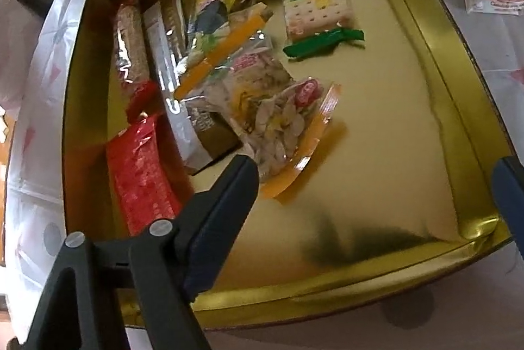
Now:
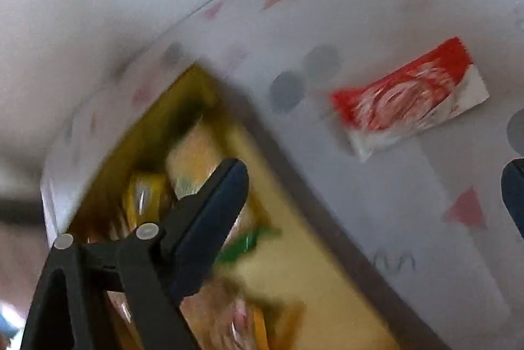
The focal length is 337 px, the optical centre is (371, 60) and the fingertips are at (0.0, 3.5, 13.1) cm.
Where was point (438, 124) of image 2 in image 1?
[520, 15]
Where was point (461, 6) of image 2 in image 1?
out of view
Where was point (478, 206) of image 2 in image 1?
out of view
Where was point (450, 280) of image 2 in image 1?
[508, 122]
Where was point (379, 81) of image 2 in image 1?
out of view
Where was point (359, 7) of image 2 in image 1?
out of view
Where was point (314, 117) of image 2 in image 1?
out of view
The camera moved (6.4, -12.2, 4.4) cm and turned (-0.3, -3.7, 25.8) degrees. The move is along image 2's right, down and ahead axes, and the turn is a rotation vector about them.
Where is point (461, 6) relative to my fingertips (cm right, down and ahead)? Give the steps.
In image 1: out of view, so can't triangulate
Depth: about 21.4 cm
Right of the camera: about 5.9 cm
Down from the camera: about -3.5 cm
Offset = (right, down, depth) - fingertips = (5.9, -3.5, 21.4) - (0.0, 3.5, 13.1) = (5.9, -7.0, 8.3) cm
Would the fingertips close on that exact spot? no
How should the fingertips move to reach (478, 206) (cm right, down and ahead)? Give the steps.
In image 1: out of view, so can't triangulate
Depth: about 16.3 cm
Right of the camera: about 5.7 cm
Down from the camera: about 7.9 cm
Offset = (right, down, depth) - fingertips = (5.7, 7.9, 16.3) - (0.0, 3.5, 13.1) = (5.7, 4.4, 3.2) cm
Would the fingertips close on that exact spot? no
